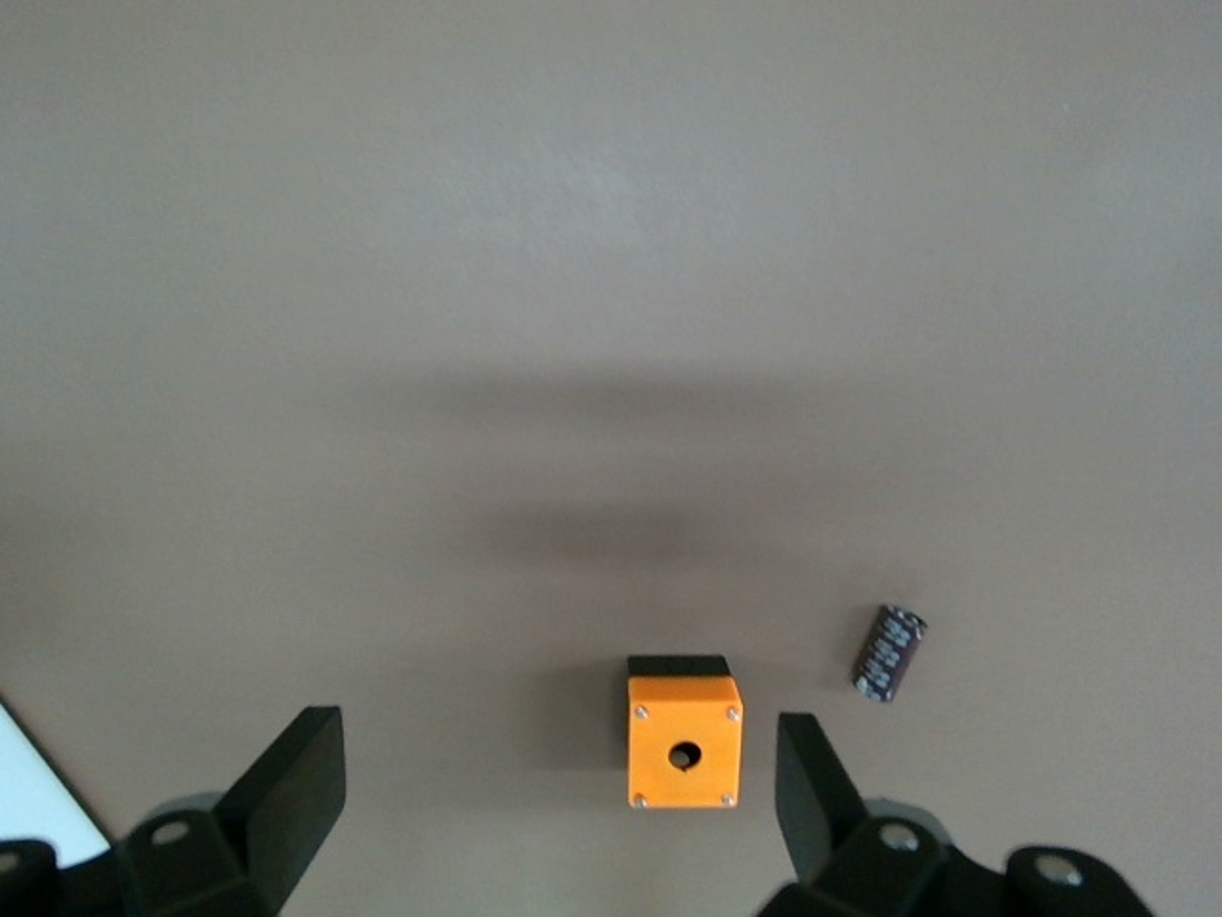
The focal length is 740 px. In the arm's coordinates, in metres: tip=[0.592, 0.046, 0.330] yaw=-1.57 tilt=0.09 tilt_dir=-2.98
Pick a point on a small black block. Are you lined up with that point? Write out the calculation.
Small black block: at (888, 656)
Where the gripper would land: (587, 450)
Gap right in the picture: about 0.204 m
Gap up in the picture: about -0.143 m
Picture right, in the arm's axes = (cos(yaw), sin(yaw)) = (cos(-1.57), sin(-1.57)) = (0.001, -1.000)
Picture up, in the arm's axes = (-sin(yaw), cos(yaw)) = (1.000, 0.001)
Move = gap right * picture right + gap up * picture up = 0.204 * (0.001, -1.000) + (-0.143) * (1.000, 0.001) = (-0.143, -0.204) m
New position = tip + move = (0.592, 0.046) + (-0.143, -0.204) = (0.449, -0.158) m
Length of the move = sqrt((-0.143)^2 + (-0.204)^2) = 0.249 m
Lined up (within 0.02 m)? 0.249 >= 0.02, so no
